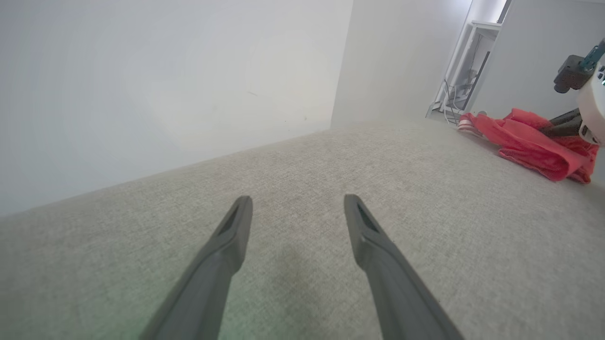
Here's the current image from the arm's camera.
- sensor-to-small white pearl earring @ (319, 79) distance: Not in the image.
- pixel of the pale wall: (166, 85)
